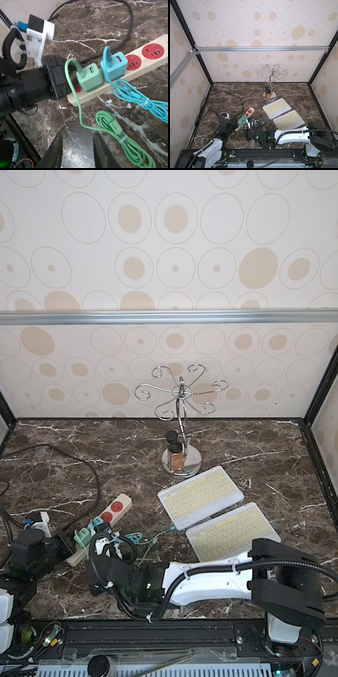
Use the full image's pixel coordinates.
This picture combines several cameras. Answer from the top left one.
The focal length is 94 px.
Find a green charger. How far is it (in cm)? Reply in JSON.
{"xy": [90, 78], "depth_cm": 16.7}
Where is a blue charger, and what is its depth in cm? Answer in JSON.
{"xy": [115, 68], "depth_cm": 15.6}
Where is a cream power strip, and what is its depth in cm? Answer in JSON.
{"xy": [147, 62], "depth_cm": 18.5}
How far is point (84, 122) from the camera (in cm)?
21.0
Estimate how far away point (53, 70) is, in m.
0.137
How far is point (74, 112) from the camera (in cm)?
22.8
